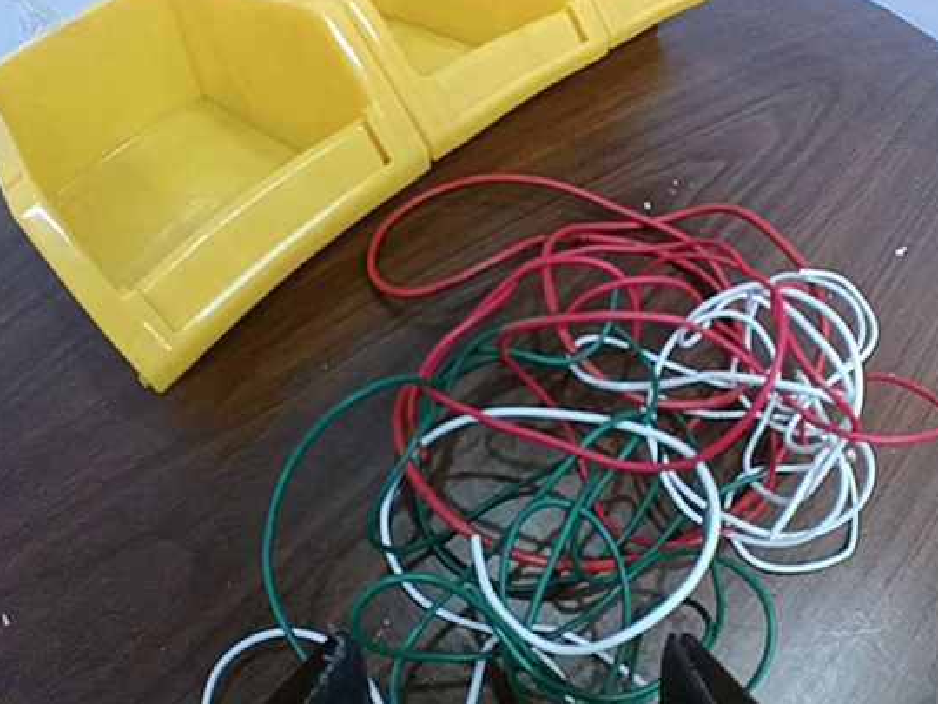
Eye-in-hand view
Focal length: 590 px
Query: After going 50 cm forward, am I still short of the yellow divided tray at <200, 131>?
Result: No
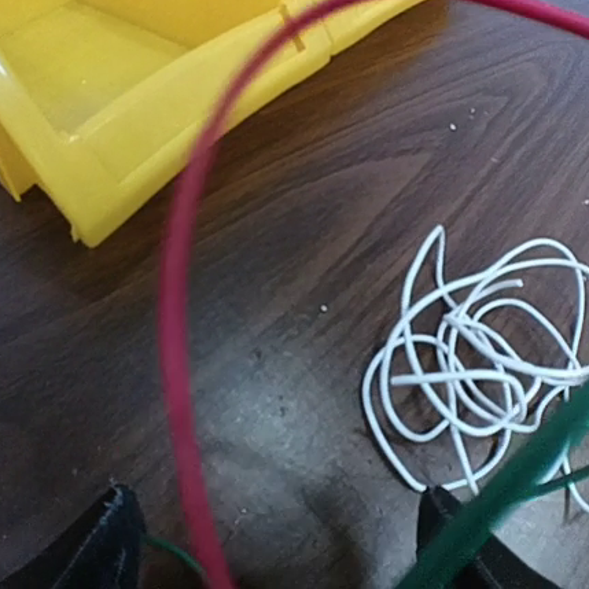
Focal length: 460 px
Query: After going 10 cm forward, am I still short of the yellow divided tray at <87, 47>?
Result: Yes
